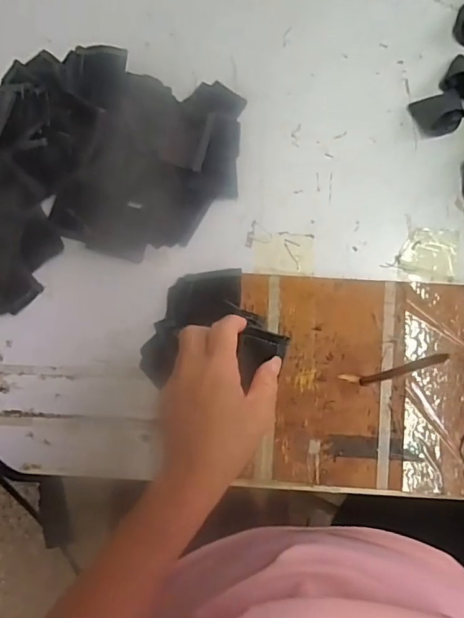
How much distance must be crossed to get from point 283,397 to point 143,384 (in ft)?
0.420

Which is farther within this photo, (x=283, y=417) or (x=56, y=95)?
(x=56, y=95)

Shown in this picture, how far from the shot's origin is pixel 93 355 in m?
0.458

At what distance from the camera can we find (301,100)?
0.469 m

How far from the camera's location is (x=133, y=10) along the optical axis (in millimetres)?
504

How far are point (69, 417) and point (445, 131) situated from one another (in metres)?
0.433

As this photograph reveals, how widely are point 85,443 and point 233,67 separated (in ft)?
1.251

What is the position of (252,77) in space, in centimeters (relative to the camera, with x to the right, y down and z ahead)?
(2.1, -22.1, 47.8)

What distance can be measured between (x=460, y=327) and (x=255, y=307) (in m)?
0.176

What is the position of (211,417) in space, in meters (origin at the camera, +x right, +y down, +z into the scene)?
(-0.013, 0.074, 0.332)

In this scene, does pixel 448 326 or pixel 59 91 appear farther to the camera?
pixel 59 91

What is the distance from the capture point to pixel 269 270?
44.5 cm

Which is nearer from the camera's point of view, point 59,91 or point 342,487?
point 342,487

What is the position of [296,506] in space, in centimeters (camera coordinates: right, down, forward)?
(11.0, 33.8, 81.9)

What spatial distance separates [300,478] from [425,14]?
45.0 cm

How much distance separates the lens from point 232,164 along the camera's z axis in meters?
0.460

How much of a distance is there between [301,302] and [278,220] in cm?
8.3

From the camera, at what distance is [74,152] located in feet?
1.533

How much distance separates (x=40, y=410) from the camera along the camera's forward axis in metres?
0.455

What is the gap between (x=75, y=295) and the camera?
0.465m

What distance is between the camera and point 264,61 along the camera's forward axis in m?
0.480
